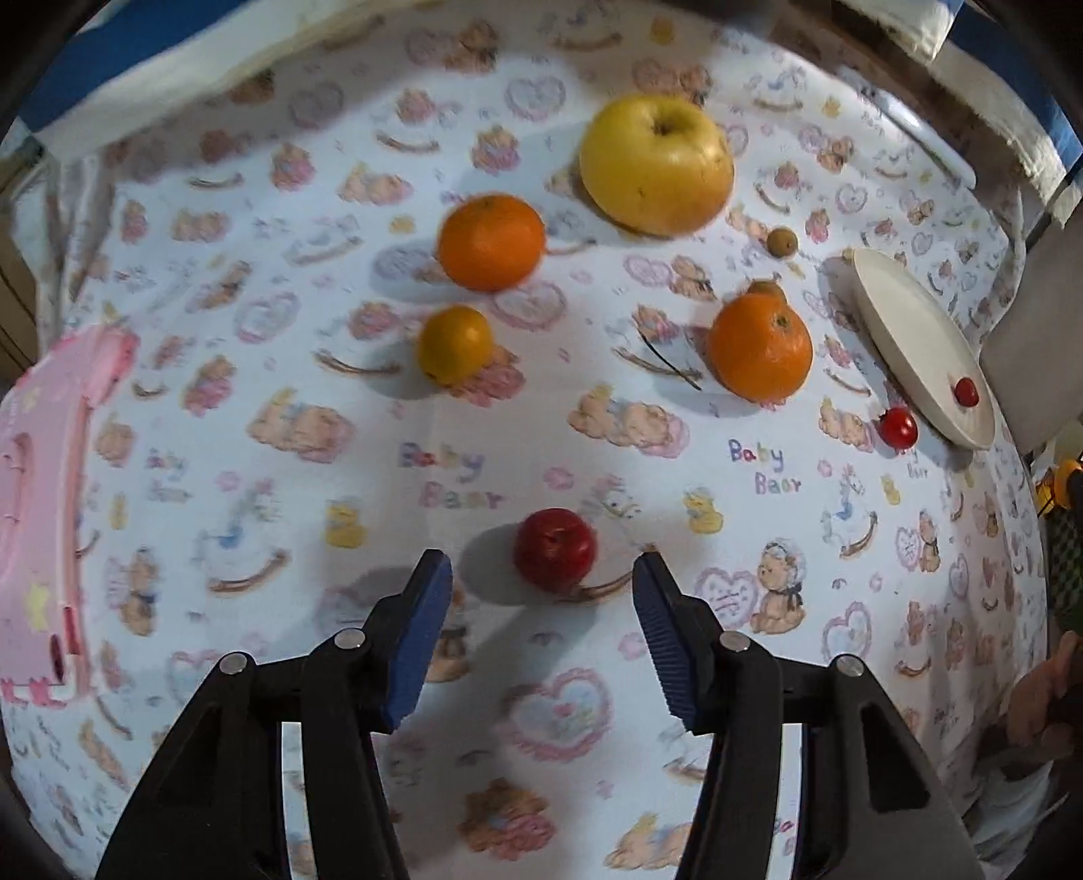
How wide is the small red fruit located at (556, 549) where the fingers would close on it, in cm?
2.5
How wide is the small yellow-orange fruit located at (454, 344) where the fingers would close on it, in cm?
2.9
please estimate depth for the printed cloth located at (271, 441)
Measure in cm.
14.0
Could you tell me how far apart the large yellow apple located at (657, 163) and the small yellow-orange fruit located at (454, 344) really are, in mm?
136
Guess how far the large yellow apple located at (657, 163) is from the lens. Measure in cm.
16.1
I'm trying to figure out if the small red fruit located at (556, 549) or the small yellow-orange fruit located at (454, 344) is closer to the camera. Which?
small red fruit
